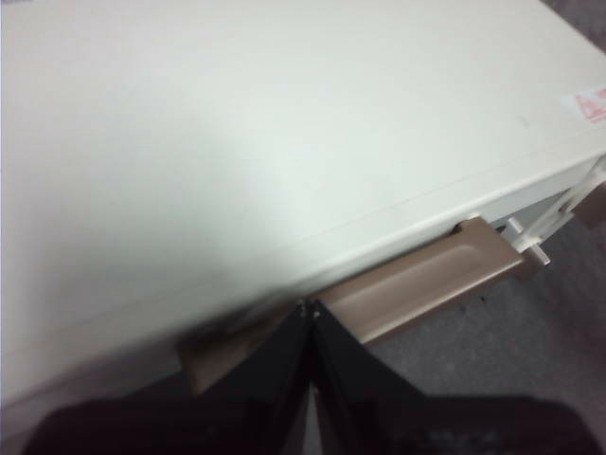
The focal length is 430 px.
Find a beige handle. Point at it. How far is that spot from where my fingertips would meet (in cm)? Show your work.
Where the fingertips would meet: at (313, 331), depth: about 12.3 cm
Beige handle: at (417, 285), depth: about 16.2 cm
Ahead = object depth - fingertip depth = 16.2 - 12.3 = 3.9 cm
Right of the fingertips: about 3.9 cm
Down from the fingertips: about -0.8 cm
Straight-line distance = sqrt(ahead^2 + right^2 + down^2) = sqrt(3.9^2 + 3.9^2 + (-0.8)^2) = 5.6 cm
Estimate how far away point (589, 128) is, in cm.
20.8
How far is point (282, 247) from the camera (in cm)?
15.0
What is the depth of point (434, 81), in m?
0.21
